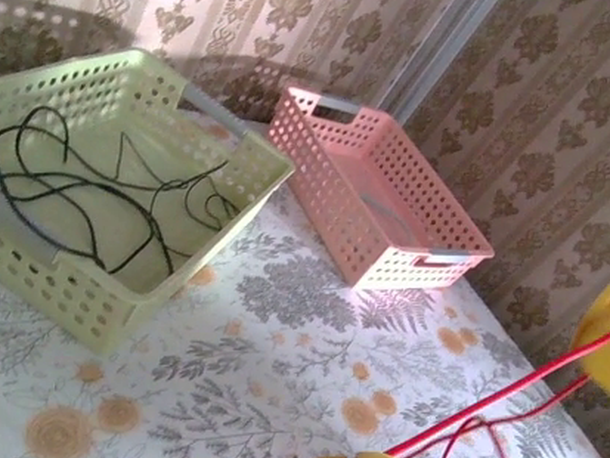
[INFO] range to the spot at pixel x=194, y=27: 70.9 centimetres
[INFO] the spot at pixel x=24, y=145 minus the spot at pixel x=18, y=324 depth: 12.6 centimetres
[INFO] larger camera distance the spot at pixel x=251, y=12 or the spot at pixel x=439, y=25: The spot at pixel x=439, y=25
